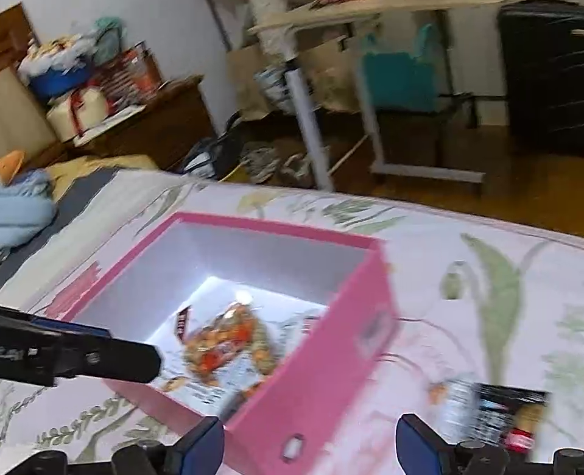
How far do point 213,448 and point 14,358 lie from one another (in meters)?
0.085

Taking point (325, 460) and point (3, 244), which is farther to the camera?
point (3, 244)

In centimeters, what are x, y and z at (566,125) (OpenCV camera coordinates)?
(90.5, -41.9, 130.8)

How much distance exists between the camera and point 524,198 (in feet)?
4.124

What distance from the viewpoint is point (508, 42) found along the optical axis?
125.1 centimetres

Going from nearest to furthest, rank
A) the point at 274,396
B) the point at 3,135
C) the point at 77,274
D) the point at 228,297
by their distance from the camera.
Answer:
the point at 274,396
the point at 228,297
the point at 77,274
the point at 3,135

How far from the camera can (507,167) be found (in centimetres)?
140.6

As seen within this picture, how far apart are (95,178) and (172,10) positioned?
99.6 centimetres

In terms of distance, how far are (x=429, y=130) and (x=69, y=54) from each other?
4.000ft

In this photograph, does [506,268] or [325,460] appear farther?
[506,268]

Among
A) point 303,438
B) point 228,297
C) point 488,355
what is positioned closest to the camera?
point 303,438

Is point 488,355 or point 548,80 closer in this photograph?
point 488,355

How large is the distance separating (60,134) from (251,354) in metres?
1.223

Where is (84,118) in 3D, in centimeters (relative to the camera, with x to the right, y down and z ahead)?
(-65.0, -40.0, 130.8)

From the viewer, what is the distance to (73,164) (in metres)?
1.235

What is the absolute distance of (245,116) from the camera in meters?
1.994

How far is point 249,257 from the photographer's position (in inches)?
20.56

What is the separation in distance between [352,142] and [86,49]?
3.230 ft

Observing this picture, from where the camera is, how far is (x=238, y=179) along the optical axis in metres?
1.417

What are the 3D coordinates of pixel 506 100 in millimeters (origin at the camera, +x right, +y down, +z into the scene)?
(722, -502, 1405)

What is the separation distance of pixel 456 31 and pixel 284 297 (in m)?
1.410

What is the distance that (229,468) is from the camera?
0.359 meters

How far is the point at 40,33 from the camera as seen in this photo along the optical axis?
4.255 ft
